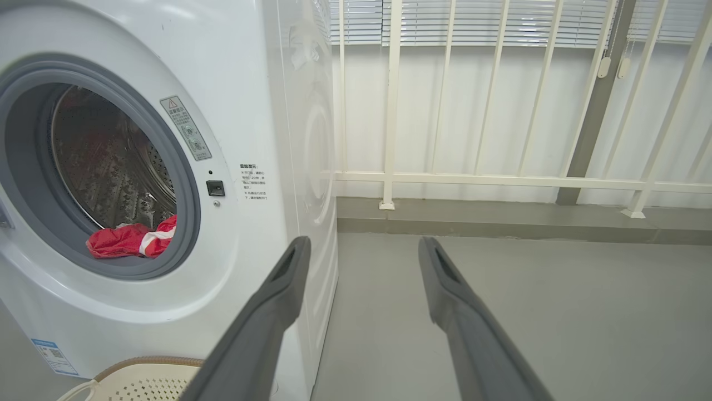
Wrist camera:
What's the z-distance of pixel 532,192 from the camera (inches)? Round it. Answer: approx. 56 in
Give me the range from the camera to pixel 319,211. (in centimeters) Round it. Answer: approx. 58 cm
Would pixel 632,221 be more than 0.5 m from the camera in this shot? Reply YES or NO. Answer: YES
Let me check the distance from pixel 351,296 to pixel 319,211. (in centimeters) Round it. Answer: approx. 40 cm
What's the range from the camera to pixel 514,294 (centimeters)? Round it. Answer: approx. 89 cm
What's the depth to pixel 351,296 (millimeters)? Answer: approx. 872 mm
